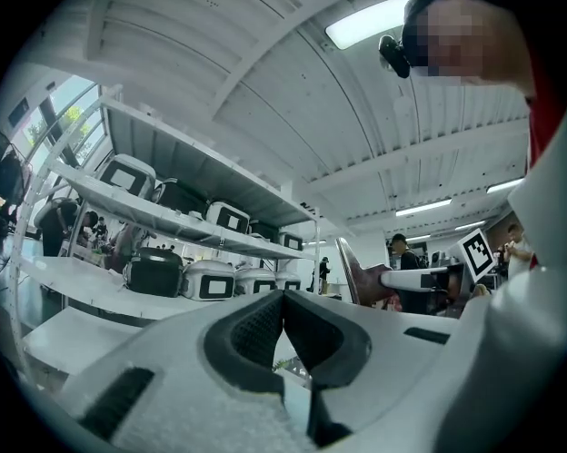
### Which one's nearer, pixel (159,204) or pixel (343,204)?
Pixel (159,204) is closest.

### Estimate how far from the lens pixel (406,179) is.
Approximately 1.94 metres.

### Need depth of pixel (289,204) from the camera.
Roughly 1.18 metres.

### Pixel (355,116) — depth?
The camera is 1.21 metres from pixel (355,116).

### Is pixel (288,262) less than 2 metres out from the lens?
Yes

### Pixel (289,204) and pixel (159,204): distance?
Close to 0.93 metres.

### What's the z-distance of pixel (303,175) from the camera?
Its depth is about 2.36 metres.

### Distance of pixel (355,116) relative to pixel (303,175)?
Around 1.29 metres, point to point.

